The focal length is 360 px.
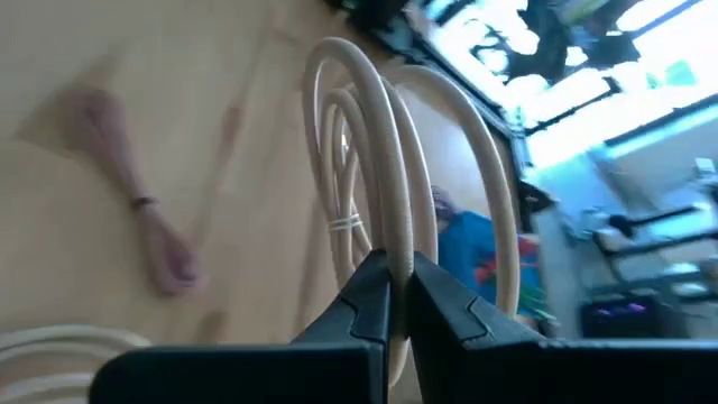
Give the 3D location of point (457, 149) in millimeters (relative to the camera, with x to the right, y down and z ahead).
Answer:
(145, -82, 584)

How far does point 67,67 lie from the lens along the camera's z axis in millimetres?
255

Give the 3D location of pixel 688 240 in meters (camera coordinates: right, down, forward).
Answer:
(2.546, 0.315, 2.857)

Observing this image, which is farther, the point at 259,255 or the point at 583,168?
the point at 583,168

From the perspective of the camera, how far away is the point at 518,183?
26.28 inches

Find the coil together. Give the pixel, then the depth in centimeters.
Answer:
(386, 238), 9.0 centimeters

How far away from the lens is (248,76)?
1.181ft

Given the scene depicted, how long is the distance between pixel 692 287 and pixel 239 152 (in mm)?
3344

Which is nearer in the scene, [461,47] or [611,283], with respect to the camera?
[461,47]

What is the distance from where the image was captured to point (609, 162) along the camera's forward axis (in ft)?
12.203

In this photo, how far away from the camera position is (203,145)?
30.1cm

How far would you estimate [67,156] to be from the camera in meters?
0.236

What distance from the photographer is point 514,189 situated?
2.192 feet

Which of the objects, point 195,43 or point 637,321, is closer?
point 195,43

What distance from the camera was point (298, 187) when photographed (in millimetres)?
351

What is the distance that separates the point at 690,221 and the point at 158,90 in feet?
13.426

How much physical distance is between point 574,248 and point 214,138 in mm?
3440

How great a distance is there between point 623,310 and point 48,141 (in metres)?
3.088
